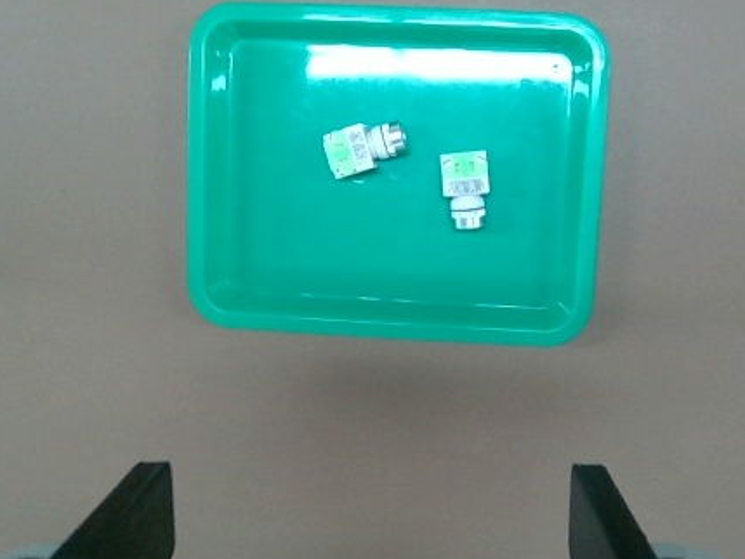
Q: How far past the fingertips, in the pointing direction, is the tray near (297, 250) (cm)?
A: Moving straight along its axis, the tool tip reaches the level of the tray after 41.6 cm.
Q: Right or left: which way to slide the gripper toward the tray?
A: In this image, the tray sits on the gripper's left.
